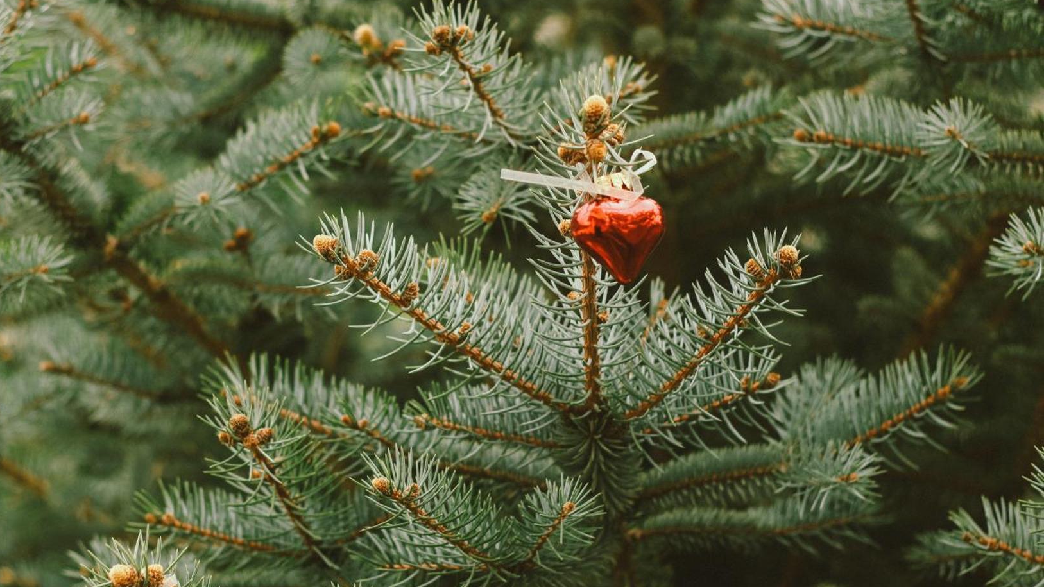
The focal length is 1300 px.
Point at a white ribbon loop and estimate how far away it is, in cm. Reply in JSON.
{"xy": [591, 185], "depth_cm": 56.4}
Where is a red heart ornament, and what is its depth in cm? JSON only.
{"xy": [618, 233], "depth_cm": 55.7}
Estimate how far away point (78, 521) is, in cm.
106.5
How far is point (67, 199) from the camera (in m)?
0.768
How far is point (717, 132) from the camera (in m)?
0.752
